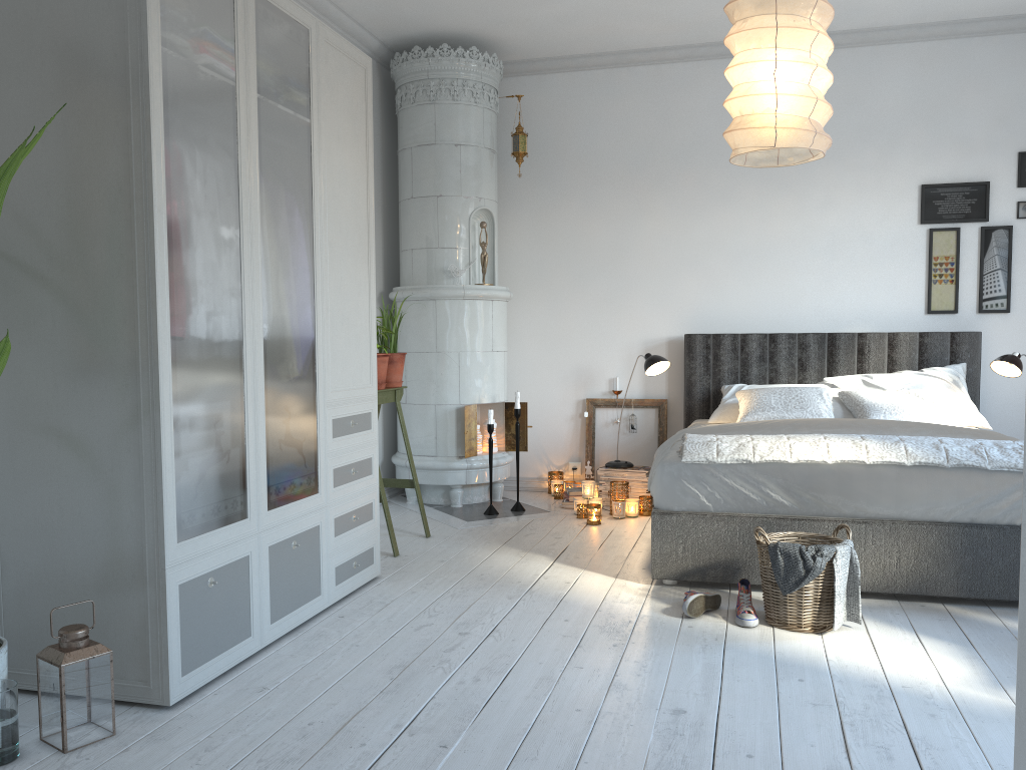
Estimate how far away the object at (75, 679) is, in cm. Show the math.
Opposite edges: (72, 623), (78, 747)
Real size ≈ 31.8 cm
Apparent size = √((78 - 72)² + (747 - 623)²) = 124 px
Focal length ≈ 890 px
Distance from the camera = focal length · real size / apparent size = 890 · 31.8 / 124 = 228.2 cm
